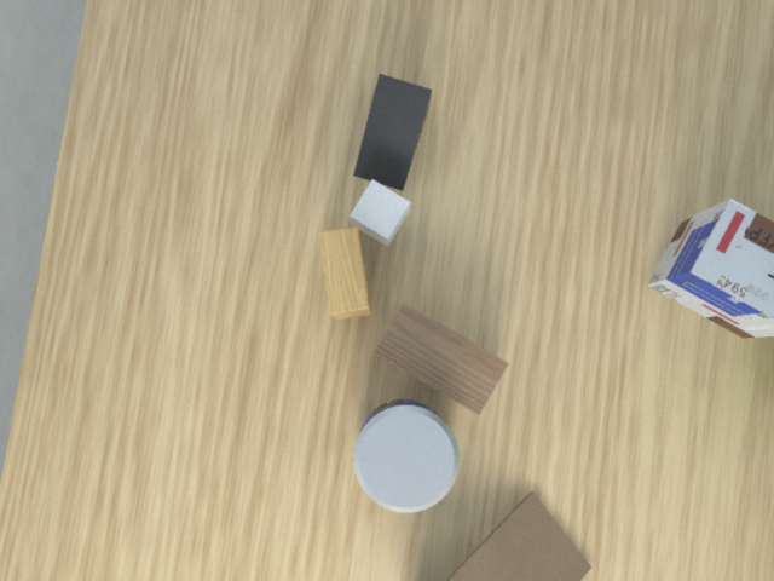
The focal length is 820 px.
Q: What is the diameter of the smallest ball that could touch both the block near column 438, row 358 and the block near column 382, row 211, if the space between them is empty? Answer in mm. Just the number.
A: 52
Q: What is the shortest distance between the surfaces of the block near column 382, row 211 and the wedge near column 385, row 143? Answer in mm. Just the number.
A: 7
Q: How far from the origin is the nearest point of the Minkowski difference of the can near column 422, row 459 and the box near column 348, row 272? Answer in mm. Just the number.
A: 73
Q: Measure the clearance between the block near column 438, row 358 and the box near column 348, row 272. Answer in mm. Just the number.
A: 19
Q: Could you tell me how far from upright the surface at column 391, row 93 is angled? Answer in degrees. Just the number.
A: 57
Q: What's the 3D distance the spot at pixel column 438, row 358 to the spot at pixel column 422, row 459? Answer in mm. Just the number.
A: 89
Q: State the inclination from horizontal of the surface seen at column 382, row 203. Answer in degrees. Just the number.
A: 0
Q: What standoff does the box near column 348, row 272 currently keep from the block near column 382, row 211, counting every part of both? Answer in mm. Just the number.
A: 8
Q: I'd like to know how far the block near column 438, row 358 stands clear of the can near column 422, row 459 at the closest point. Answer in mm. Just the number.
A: 15
